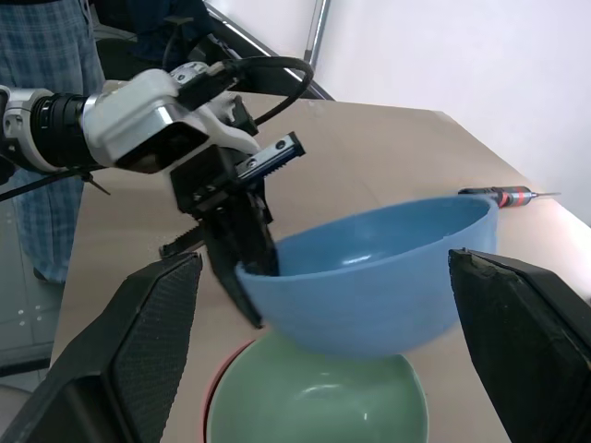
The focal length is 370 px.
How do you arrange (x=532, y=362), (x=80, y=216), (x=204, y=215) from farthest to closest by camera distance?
1. (x=80, y=216)
2. (x=204, y=215)
3. (x=532, y=362)

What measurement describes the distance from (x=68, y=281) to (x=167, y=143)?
0.21 m

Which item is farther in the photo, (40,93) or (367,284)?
(40,93)

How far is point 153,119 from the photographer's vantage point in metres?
0.18

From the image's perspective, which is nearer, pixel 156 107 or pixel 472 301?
pixel 472 301

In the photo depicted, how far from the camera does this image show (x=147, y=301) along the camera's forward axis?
0.07m

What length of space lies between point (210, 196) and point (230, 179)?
0.02m

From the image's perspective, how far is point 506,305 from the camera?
0.241ft

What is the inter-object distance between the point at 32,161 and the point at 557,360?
13.00 inches

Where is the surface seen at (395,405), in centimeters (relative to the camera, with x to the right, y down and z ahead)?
(7.7, 13.2, 26.2)

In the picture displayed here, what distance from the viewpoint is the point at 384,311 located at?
143 mm

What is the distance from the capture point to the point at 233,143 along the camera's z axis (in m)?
0.23

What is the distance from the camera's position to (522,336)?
0.228 feet

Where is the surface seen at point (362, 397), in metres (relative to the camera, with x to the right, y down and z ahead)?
(0.056, 0.134, 0.279)

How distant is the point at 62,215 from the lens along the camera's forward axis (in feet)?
2.81

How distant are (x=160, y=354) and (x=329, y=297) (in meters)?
0.08

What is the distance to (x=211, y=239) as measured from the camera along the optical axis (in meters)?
0.23

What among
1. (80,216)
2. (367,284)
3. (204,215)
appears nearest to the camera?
(367,284)

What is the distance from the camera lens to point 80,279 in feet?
1.08

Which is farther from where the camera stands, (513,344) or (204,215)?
(204,215)

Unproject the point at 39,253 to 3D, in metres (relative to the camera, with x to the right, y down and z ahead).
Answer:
(-0.689, 0.079, 0.982)

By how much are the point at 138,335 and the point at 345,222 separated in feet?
0.75

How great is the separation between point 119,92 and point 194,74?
0.131ft
